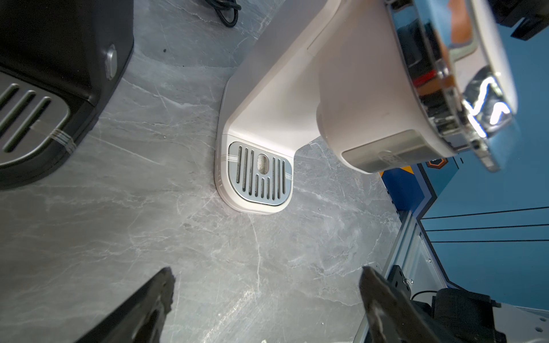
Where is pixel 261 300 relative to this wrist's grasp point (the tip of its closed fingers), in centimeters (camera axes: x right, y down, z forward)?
(-0.9, 10.1, 14.1)

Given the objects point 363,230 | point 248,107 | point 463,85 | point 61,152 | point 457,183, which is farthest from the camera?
point 457,183

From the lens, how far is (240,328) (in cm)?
21.3

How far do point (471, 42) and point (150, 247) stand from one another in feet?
0.85

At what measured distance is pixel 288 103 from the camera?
22.0 centimetres

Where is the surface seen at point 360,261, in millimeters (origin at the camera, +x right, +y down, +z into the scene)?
(176, 168, 369)

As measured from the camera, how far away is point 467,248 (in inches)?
20.52

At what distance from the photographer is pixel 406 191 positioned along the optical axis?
0.56 metres

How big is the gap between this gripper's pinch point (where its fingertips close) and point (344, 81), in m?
0.13

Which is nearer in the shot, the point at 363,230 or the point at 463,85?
the point at 463,85

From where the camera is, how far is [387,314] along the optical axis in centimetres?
7.9

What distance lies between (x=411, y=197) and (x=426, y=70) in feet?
1.94

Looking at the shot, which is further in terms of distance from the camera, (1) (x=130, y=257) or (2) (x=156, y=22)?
(2) (x=156, y=22)

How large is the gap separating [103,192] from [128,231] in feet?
0.13

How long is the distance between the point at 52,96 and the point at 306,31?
0.696 ft

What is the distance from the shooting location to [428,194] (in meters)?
0.53

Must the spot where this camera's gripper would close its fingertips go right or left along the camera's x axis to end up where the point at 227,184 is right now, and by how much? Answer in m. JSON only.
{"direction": "left", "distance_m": 0.049}

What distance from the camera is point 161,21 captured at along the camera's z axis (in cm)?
25.8

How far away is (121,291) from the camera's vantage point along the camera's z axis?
165 mm

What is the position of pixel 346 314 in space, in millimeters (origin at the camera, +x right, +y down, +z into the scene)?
(126, 223, 312)

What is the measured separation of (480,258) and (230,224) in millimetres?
685

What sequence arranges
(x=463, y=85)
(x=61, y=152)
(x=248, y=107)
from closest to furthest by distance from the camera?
(x=463, y=85), (x=61, y=152), (x=248, y=107)

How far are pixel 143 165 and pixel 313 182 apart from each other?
262 millimetres

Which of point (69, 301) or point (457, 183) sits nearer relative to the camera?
point (69, 301)

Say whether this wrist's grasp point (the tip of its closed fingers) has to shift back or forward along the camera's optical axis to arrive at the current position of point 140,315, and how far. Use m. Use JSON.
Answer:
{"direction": "back", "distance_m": 0.027}

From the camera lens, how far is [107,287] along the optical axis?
0.527 feet

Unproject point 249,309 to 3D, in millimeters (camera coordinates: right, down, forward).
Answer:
(-23, 155, 224)
